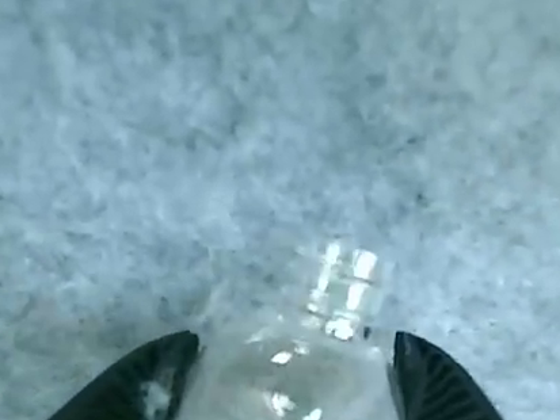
Taking depth into account, pixel (530, 236) and the held bottle @ (343, 281) are 0.04 meters apart.
The held bottle @ (343, 281) appears at a camera distance of 0.12 meters.
Looking through the camera, pixel (530, 236) is about 0.12 meters away.
